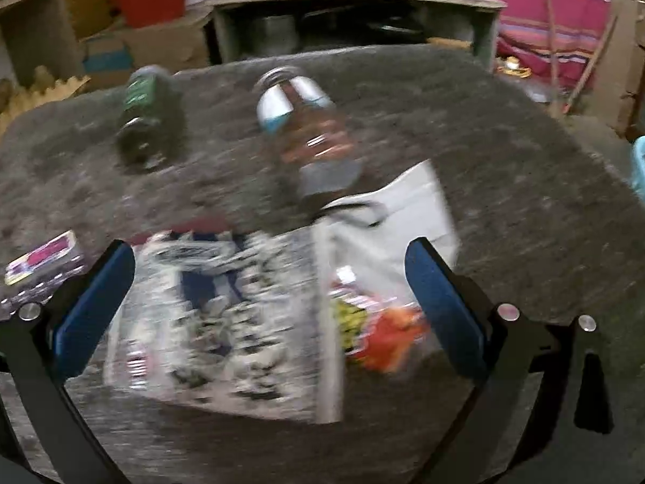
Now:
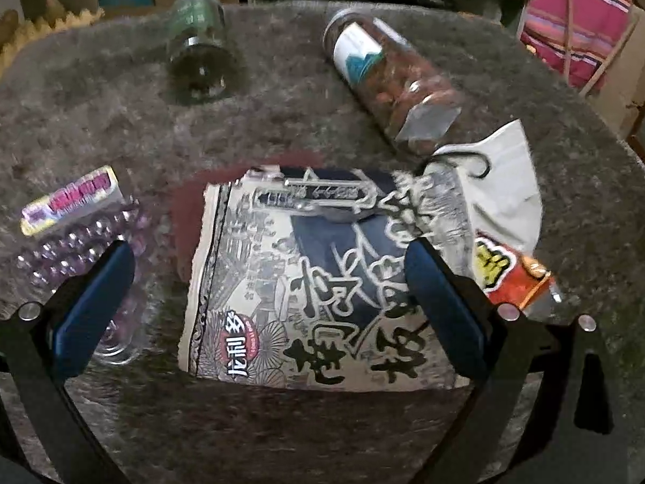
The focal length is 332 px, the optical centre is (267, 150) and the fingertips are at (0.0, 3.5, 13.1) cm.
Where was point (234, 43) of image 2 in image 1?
[182, 112]
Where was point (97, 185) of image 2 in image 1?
[61, 246]
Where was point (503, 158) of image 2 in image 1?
[408, 202]
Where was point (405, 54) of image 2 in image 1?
[315, 111]
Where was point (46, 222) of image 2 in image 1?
[23, 275]
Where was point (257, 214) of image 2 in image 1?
[153, 269]
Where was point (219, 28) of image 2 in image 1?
[158, 104]
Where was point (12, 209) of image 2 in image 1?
[0, 264]
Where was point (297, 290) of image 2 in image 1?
[176, 328]
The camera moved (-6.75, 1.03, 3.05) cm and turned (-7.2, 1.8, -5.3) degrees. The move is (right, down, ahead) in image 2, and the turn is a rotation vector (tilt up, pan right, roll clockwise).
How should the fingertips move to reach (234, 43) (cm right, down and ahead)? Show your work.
In image 1: (182, 112)
Lens distortion: small
Without the rotation = (182, 112) rotated by (7.2, -1.8, 5.3) degrees = (175, 60)
Shift in x = 175 - 234 = -59 px
Pixels from centre = 175 - 267 = -92 px
Depth = (focal length * move right - pixels from centre * move ahead) / shift = (332 * (-6.75) - (-92) * 3.05) / (-59) = (-2241 - (-280.6)) / (-59) = -1960.4 / (-59) = 33.2 cm
Right of the camera: about -3.4 cm
Down from the camera: about -11.2 cm
Offset = (right, down, depth) - fingertips = (-3.4, -11.2, 33.2) - (0.0, 3.5, 13.1) = (-3.4, -14.7, 20.1) cm
Between the fingers? no
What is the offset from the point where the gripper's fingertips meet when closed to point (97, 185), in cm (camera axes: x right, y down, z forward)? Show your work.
In image 1: (61, 246)
Lens distortion: too large to triangulate
Depth by eye: about 18.1 cm
Right of the camera: about -10.3 cm
Down from the camera: about 2.1 cm
Offset = (right, down, depth) - fingertips = (-10.3, 2.1, 18.1) - (0.0, 3.5, 13.1) = (-10.3, -1.4, 5.0) cm
Between the fingers? no
